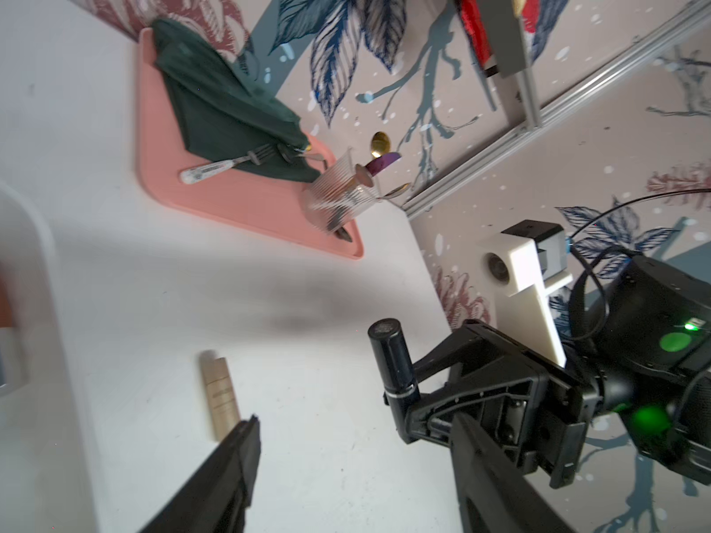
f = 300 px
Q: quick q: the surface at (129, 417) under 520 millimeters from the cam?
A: yes
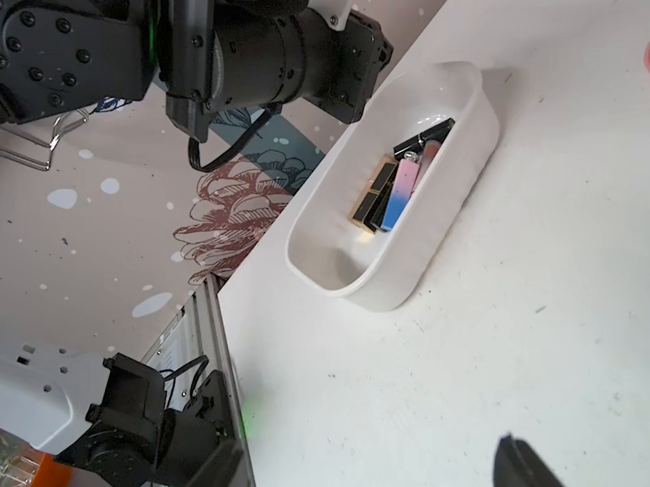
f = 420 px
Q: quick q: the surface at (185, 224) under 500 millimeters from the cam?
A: no
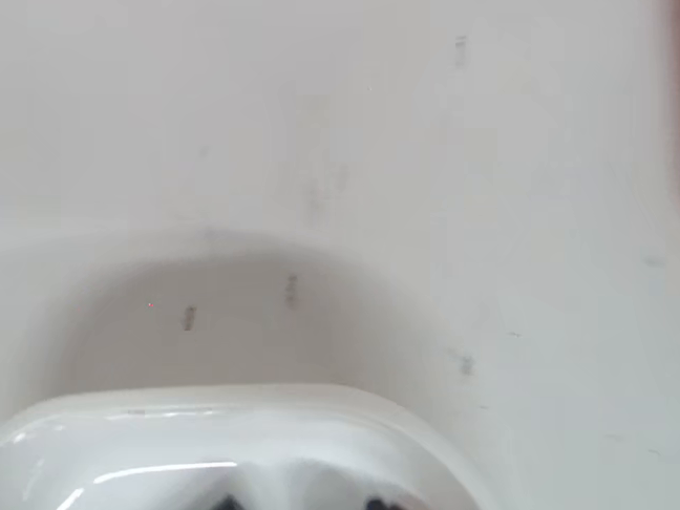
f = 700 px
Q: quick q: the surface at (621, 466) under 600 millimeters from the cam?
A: yes
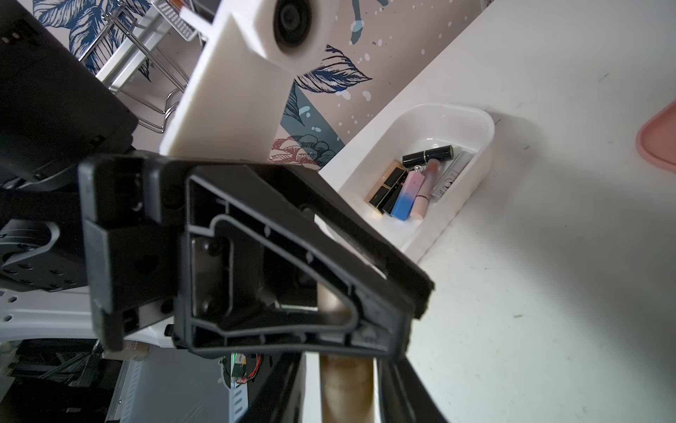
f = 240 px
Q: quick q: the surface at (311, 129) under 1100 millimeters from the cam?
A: yes
